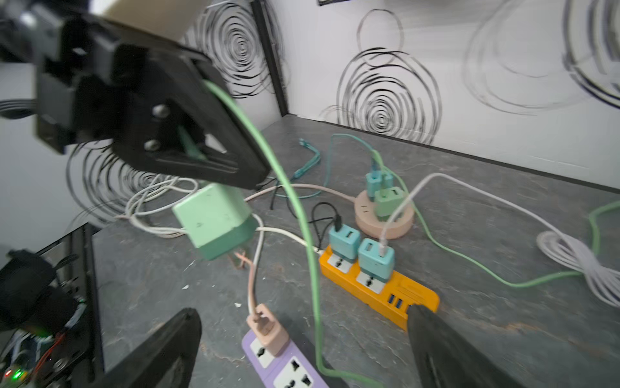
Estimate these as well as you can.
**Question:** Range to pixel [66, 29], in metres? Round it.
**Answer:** around 0.09 metres

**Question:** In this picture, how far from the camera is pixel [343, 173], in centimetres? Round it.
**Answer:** around 52 centimetres

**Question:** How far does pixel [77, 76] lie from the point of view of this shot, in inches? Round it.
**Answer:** around 4 inches

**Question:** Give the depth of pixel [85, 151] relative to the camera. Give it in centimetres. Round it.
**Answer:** around 56 centimetres

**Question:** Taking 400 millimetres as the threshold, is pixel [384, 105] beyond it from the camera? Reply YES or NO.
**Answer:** YES

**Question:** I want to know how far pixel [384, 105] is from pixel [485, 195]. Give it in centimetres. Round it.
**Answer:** around 33 centimetres

